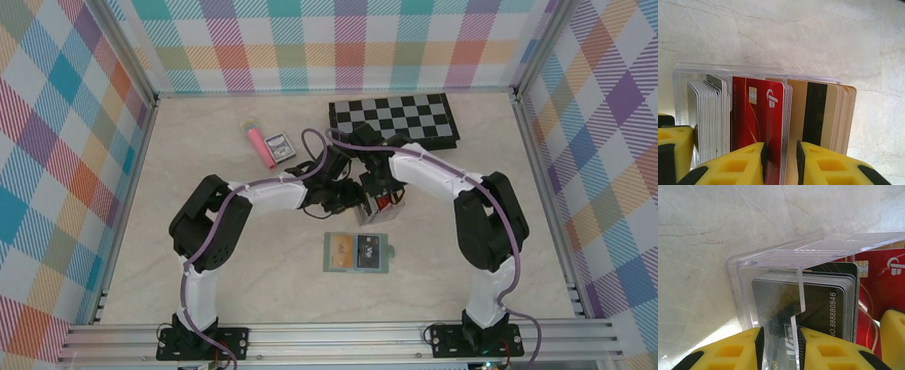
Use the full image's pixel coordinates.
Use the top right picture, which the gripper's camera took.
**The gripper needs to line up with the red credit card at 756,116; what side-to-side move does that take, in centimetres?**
1.6 centimetres left

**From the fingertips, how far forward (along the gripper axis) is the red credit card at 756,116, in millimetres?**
about 13 millimetres

